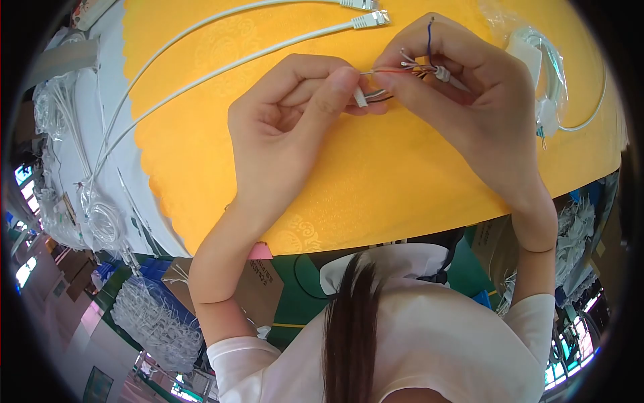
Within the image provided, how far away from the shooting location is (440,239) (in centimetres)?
31.4

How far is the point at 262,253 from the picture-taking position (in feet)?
0.756

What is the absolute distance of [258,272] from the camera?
1081 mm

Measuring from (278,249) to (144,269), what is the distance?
82.24 inches

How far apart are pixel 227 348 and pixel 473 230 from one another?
1.330 metres

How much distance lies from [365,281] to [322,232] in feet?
0.265

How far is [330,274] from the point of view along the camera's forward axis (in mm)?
357

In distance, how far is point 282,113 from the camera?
0.110 metres

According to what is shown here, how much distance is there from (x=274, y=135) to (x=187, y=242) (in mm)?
239

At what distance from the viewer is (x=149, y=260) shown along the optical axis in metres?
1.424

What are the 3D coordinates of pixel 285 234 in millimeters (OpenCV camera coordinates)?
(-38, 40, 216)

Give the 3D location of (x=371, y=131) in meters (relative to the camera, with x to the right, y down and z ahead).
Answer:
(0.042, -0.054, 0.161)

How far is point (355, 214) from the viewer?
0.640ft

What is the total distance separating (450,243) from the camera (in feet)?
1.049

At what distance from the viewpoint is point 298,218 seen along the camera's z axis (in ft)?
0.668

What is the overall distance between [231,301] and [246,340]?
2.66 inches

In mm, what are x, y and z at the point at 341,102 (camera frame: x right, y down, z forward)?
(10, -45, 91)
